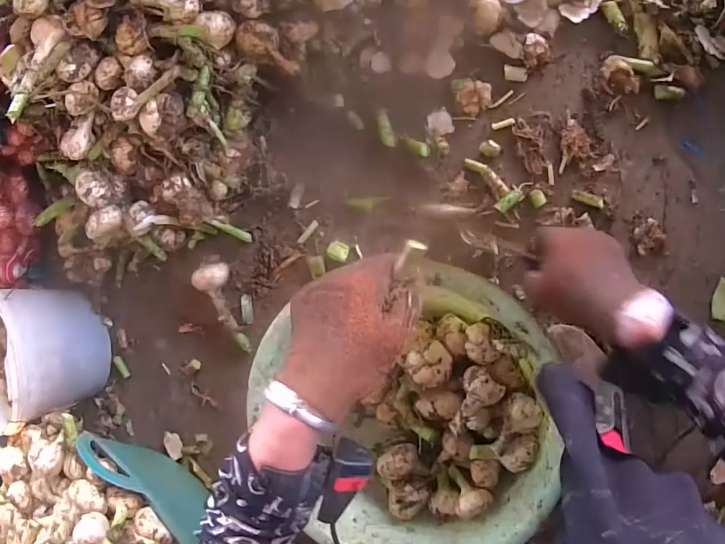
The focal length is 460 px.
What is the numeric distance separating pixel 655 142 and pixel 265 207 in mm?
516

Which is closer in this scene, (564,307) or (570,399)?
(570,399)

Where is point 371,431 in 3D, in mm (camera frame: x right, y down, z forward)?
(11, 205, 573)

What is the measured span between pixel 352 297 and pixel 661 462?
0.48 m

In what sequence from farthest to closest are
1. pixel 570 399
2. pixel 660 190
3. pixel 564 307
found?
1. pixel 660 190
2. pixel 564 307
3. pixel 570 399

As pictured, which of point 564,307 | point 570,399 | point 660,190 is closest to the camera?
point 570,399

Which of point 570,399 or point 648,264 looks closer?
point 570,399

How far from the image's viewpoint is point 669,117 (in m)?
0.45

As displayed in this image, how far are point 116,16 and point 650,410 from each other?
824 millimetres

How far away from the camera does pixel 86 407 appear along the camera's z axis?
30.68 inches

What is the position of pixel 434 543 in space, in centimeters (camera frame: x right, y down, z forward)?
(8.2, 32.0, 47.3)

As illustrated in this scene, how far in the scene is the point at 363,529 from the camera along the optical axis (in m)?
0.50

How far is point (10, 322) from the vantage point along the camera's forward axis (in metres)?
0.54

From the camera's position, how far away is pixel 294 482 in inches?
11.63

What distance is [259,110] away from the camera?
62.1 cm

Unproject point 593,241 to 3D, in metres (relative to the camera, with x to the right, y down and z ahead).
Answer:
(0.199, -0.027, 0.364)

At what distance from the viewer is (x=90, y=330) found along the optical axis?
0.72 m

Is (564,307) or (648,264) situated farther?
(648,264)

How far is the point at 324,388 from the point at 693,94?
54.2 centimetres

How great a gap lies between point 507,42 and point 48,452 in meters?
0.83

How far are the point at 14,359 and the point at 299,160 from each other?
515 mm

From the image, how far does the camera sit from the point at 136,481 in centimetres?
51.5

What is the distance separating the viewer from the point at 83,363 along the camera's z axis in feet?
2.28
